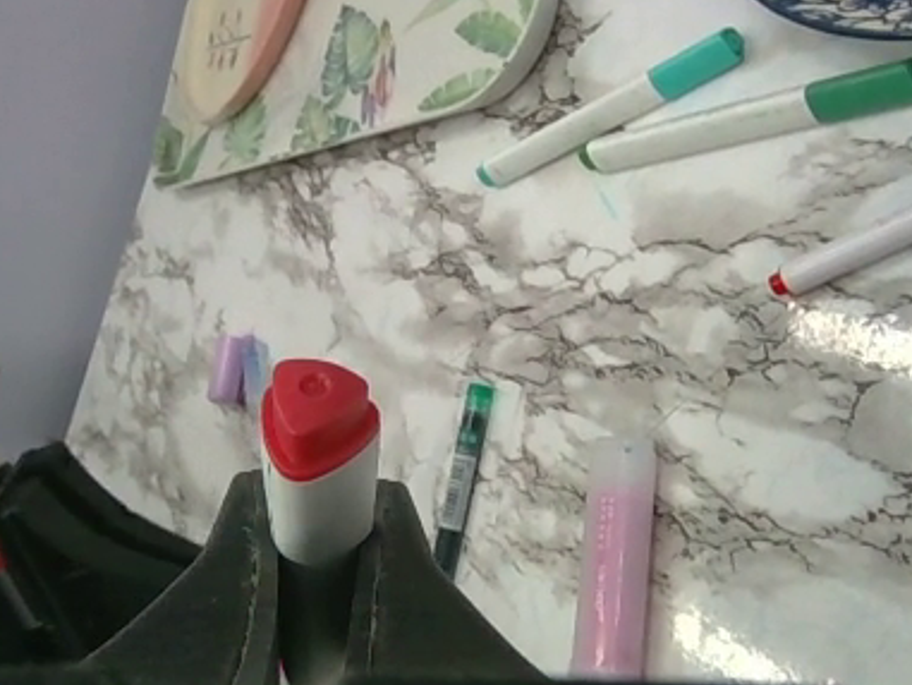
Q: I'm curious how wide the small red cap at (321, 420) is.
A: 1.3 centimeters.
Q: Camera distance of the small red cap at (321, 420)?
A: 9.8 centimeters.
